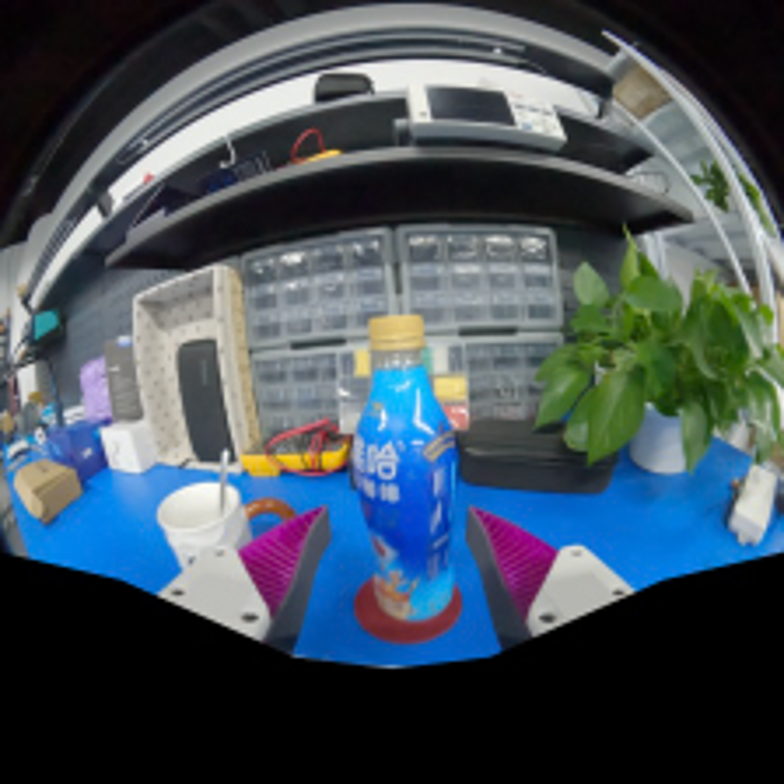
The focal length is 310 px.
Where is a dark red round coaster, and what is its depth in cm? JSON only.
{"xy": [369, 614], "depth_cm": 19.4}
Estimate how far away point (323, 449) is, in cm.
45.9
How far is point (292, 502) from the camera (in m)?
0.373
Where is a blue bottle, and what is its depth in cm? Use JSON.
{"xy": [404, 460], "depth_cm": 14.7}
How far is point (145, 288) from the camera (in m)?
0.646
